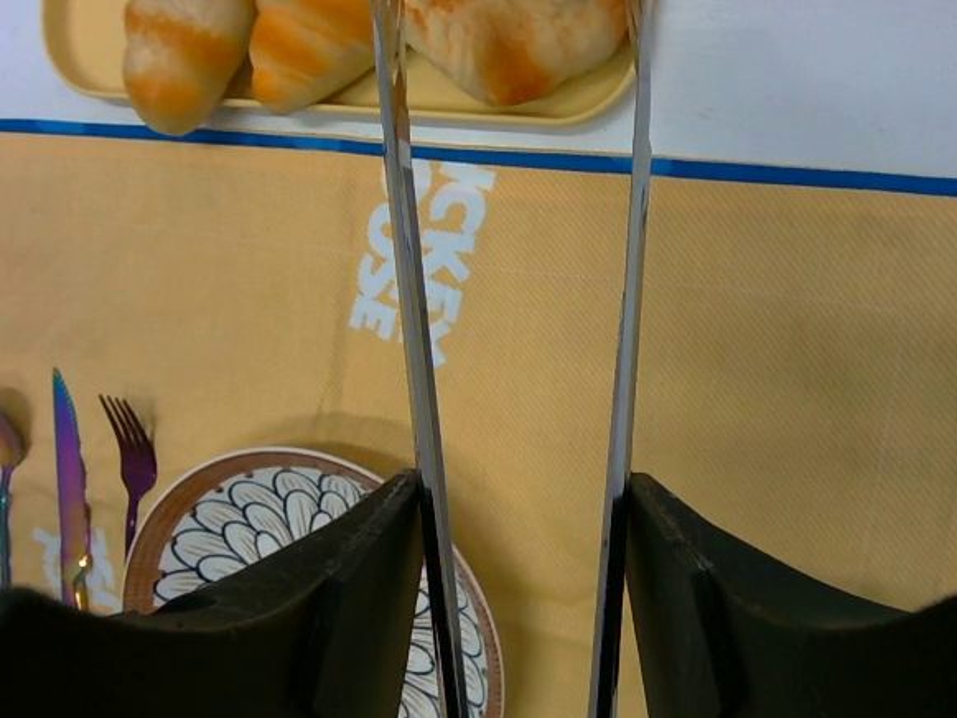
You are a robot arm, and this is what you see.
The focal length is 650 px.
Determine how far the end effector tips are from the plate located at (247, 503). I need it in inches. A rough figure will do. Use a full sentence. The plate located at (247, 503) sits 9 inches from the gripper's fingertips.
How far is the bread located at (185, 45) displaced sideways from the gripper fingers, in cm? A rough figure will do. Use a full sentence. The lateral move that lines the hand up with the bread located at (185, 45) is 15 centimeters to the left.
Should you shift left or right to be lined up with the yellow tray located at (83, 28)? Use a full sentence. To grasp the yellow tray located at (83, 28), the jaws have to slide left.
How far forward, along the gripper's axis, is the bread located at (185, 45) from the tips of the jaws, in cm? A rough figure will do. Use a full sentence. Along where the gripper points, the separation between its tips and the bread located at (185, 45) is 21 centimeters.
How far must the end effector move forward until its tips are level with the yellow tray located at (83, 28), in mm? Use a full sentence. The along-axis distance from the fingertips to the yellow tray located at (83, 28) works out to 276 millimeters.
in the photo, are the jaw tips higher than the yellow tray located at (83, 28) No.
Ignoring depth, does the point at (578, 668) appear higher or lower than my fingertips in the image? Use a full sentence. In the image, the point at (578, 668) appears lower than the fingertips.
